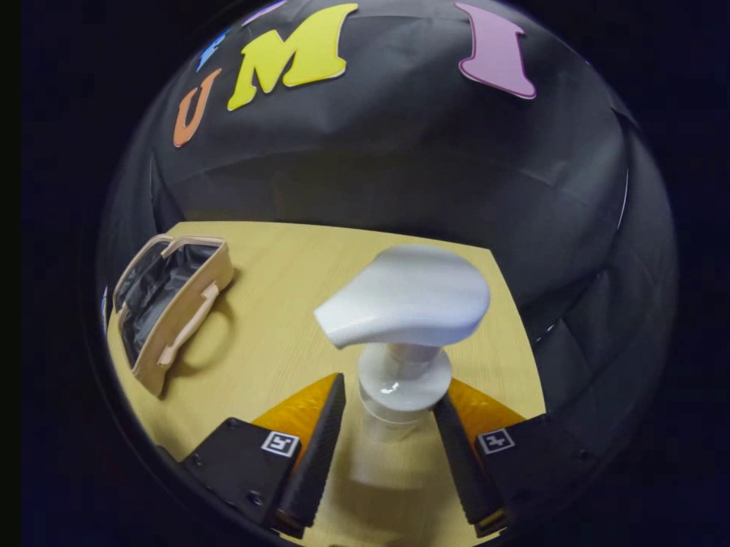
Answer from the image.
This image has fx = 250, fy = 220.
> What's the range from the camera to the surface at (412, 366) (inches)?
3.6
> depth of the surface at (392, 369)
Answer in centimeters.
10.0
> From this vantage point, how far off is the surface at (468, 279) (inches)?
2.8
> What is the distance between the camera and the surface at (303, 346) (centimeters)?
27.9
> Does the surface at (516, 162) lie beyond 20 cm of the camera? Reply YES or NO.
YES
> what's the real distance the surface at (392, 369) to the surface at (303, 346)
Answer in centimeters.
20.6
